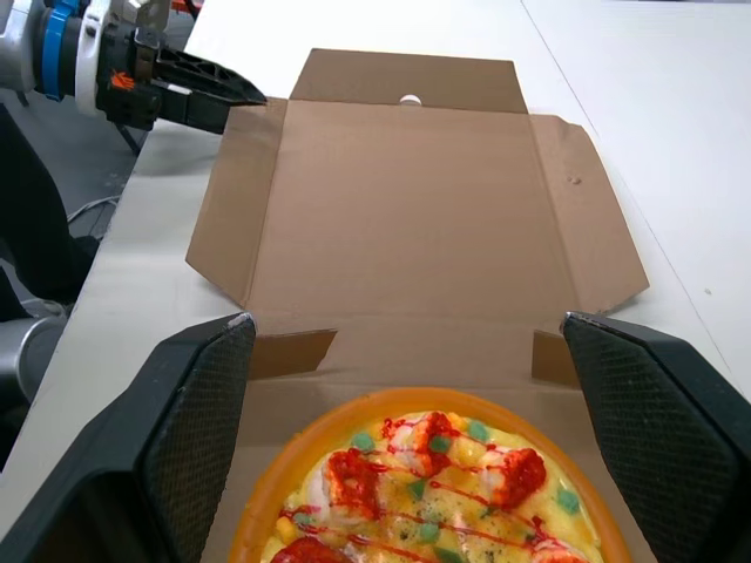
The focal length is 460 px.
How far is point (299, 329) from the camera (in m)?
0.271
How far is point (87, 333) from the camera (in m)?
0.268
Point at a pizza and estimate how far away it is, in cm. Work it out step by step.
Pixel: (426, 487)
Endpoints: (299, 487), (573, 487)
Size in pixels = 573 − 299 = 274 px
Real size ≈ 12.5 cm
Distance = focal length × real size ÷ size in pixels = 460 × 12.5 ÷ 274 = 21.0 cm
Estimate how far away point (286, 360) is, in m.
0.243
